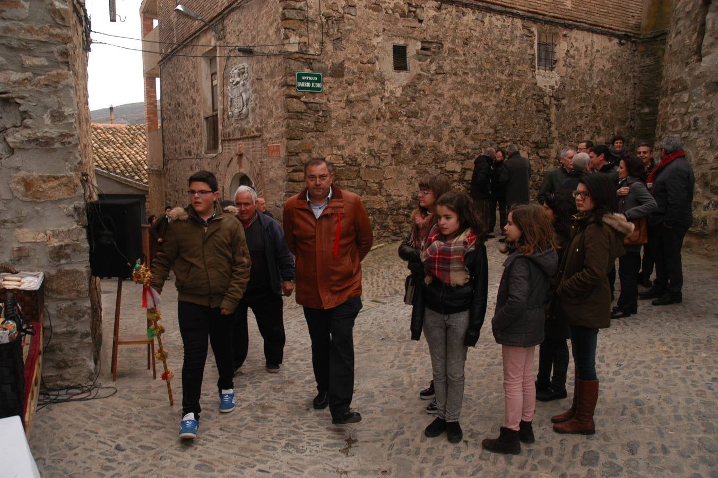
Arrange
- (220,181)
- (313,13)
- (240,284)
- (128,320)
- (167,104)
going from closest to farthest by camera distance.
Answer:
(240,284) < (128,320) < (313,13) < (220,181) < (167,104)

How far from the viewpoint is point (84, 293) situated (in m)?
4.57

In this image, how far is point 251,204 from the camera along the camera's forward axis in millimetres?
5000

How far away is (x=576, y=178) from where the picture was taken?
6.32 m

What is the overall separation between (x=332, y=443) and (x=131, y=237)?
2.32m

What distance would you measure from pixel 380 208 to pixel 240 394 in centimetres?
679

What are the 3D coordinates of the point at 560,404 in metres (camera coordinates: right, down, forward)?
(1.41, 1.16, 4.07)

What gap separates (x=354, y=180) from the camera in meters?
10.8

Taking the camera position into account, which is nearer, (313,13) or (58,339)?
(58,339)

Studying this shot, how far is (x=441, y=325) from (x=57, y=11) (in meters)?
3.65

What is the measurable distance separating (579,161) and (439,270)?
363 cm

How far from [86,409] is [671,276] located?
18.6 feet

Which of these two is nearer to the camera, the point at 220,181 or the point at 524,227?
the point at 524,227

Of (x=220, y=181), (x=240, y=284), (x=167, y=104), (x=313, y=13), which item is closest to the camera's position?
(x=240, y=284)

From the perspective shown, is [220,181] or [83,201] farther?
[220,181]

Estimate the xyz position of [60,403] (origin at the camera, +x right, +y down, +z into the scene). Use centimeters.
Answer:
(-221, 122, 430)

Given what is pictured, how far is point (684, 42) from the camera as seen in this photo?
9.55m

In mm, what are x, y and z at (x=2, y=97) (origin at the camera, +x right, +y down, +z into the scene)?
(-2638, -1046, 4297)

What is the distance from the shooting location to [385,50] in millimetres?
10836

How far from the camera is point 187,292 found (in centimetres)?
393

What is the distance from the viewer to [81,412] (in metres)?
4.20

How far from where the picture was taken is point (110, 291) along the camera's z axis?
1037 cm

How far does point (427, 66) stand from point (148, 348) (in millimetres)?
8162
